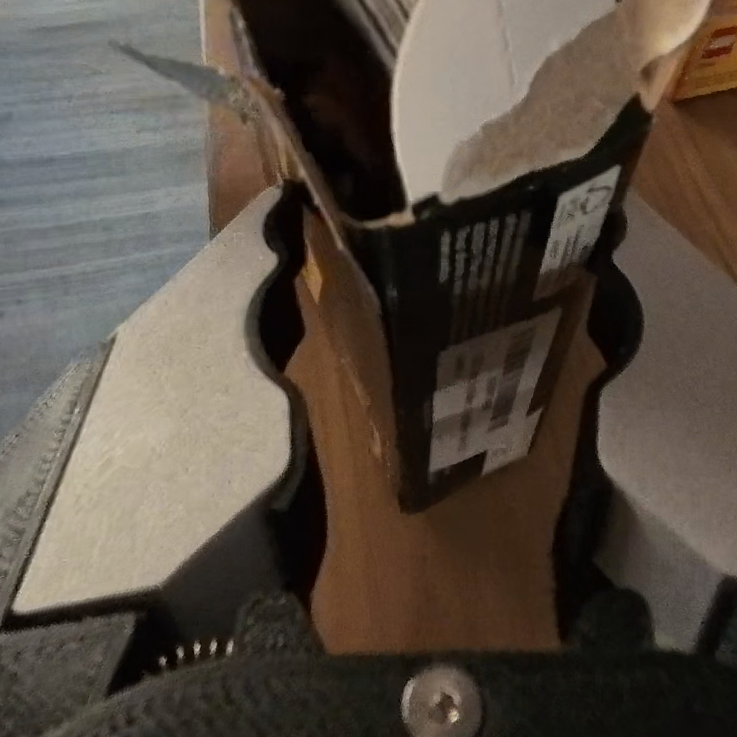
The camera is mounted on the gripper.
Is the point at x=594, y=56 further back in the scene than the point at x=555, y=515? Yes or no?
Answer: No.
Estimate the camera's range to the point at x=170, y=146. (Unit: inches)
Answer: 72.8 inches.
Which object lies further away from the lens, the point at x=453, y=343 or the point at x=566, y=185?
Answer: The point at x=453, y=343.
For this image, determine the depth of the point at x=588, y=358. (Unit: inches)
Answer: 9.1 inches.
